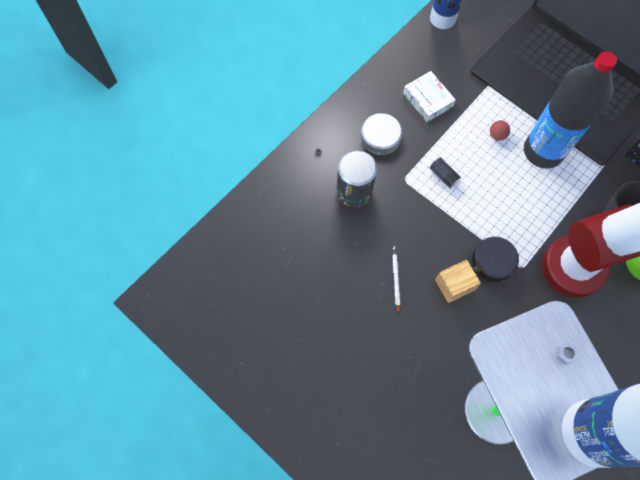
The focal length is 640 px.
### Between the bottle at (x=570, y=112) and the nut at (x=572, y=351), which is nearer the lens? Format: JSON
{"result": "nut"}

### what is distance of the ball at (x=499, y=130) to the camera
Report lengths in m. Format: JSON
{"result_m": 1.31}

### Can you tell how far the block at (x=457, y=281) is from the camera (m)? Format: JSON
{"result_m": 1.19}

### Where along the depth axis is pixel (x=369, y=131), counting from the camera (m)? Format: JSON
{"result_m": 1.32}

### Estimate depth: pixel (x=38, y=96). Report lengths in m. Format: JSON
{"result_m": 2.32}

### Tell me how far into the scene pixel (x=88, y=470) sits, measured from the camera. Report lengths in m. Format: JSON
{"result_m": 1.87}

